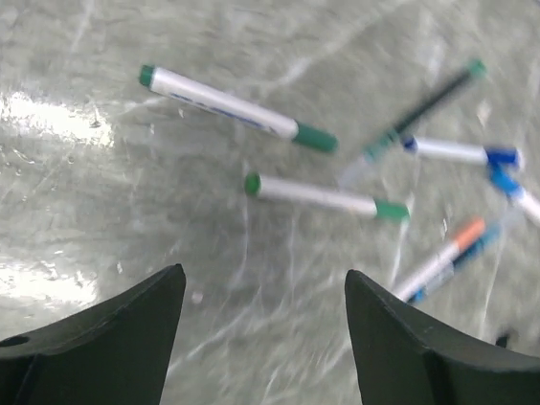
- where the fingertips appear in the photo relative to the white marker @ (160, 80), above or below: Below.
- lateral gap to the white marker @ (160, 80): 6.2 cm to the left.
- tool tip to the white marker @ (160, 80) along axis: 11.4 cm.
